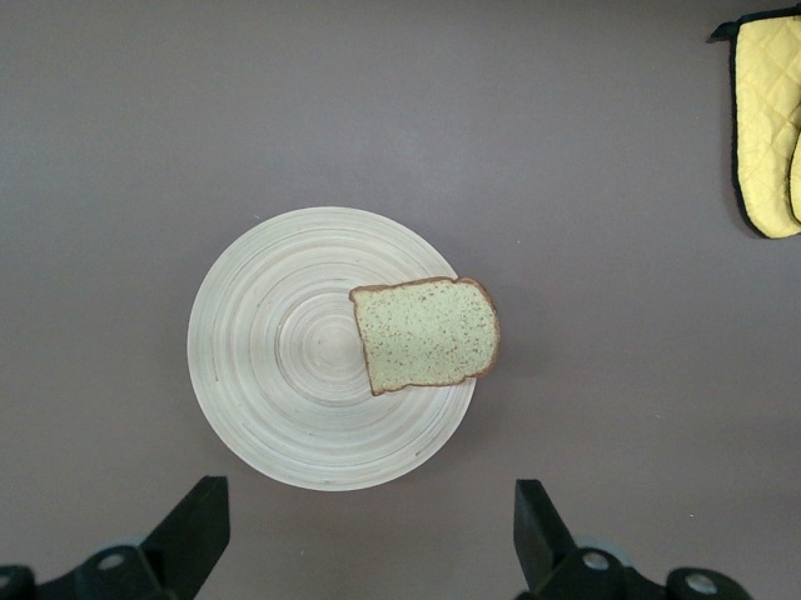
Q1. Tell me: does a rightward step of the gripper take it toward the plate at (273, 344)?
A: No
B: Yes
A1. A

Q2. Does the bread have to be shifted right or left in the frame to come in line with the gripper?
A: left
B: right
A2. A

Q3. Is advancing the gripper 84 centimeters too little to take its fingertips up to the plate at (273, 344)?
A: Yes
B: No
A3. B

